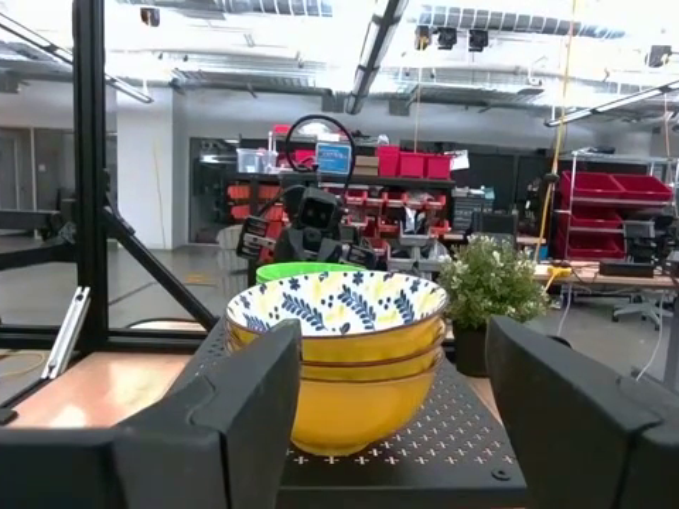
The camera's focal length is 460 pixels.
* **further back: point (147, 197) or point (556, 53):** point (147, 197)
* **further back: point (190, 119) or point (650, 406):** point (190, 119)
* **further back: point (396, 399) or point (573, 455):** point (396, 399)
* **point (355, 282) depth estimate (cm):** 29
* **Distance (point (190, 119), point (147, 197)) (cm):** 102
